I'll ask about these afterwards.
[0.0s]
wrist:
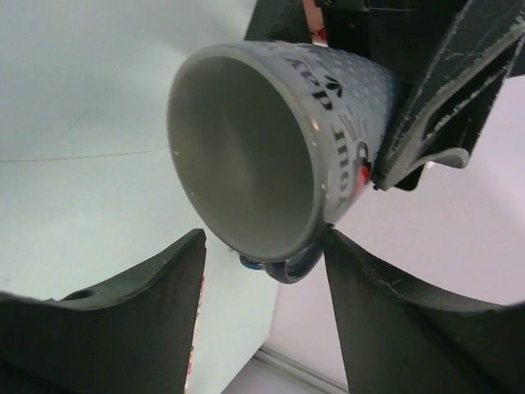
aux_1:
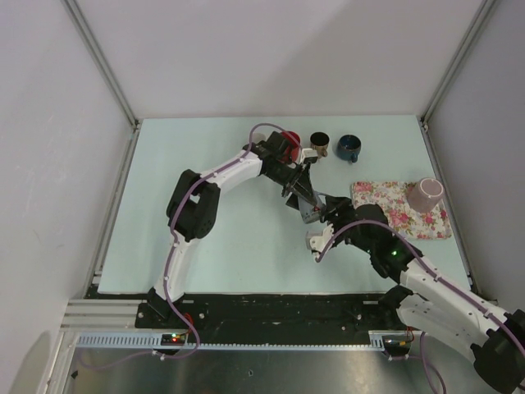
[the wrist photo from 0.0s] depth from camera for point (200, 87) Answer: about 4.1 inches
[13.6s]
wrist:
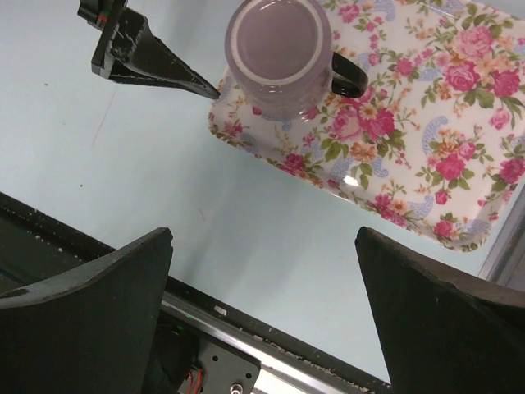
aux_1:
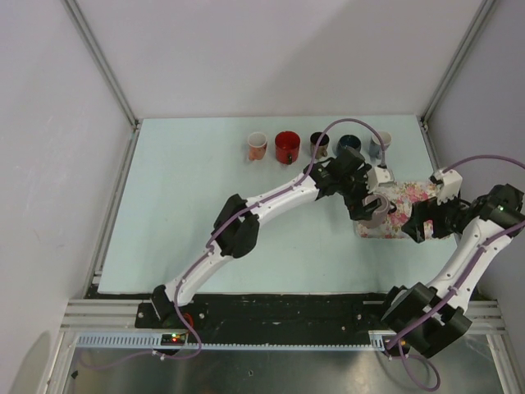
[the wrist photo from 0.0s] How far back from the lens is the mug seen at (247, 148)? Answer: about 5.3 inches
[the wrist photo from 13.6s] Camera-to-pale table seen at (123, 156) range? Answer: about 13.9 inches
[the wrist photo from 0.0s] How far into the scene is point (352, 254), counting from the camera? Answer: about 4.2 inches
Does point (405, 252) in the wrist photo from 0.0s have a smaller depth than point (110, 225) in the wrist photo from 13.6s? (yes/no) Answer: no
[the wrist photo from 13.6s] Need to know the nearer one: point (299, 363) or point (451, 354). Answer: point (451, 354)
